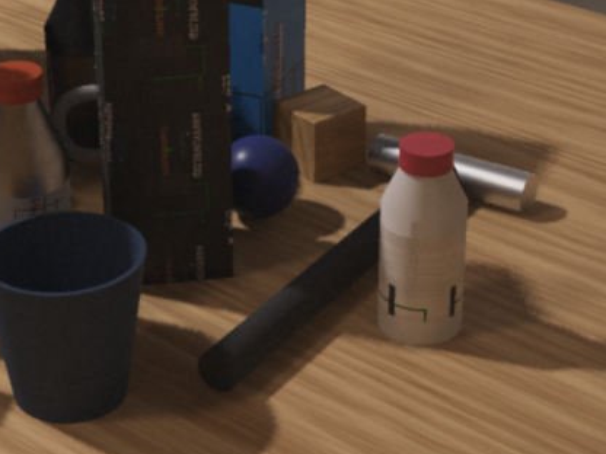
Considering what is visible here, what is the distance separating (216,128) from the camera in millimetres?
1001

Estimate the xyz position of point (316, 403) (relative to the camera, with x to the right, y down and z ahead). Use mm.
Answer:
(7, 95, 939)

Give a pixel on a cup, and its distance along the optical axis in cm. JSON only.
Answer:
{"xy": [72, 331], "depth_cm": 88.1}

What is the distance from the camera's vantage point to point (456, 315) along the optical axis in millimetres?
992

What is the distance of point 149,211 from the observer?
1.019 meters

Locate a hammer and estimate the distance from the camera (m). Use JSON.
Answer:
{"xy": [347, 267], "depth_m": 1.024}

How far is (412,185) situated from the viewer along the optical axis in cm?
95.2

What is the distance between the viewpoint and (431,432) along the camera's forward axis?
0.917m

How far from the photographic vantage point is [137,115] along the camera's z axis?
988 millimetres

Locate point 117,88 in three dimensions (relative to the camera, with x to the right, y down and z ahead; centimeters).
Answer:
(-10.5, -7.8, 97.7)

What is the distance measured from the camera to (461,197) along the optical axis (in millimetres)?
962

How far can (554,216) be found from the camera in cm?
112.3

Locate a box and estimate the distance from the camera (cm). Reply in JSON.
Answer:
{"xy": [165, 85], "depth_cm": 98.2}
